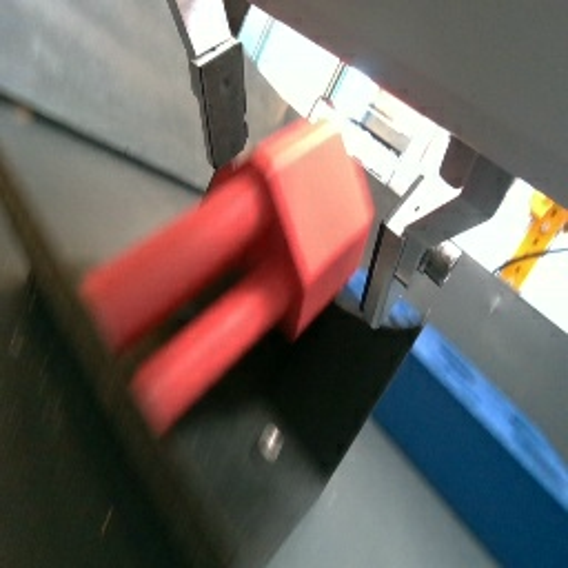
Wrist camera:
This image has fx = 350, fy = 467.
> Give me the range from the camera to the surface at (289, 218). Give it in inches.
4.5
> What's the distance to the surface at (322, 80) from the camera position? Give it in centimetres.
270.2
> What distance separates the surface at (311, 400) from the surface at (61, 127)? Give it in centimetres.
25.2
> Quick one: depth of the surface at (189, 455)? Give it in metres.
0.114
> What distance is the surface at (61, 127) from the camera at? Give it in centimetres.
26.7
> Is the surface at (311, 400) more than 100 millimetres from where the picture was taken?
yes
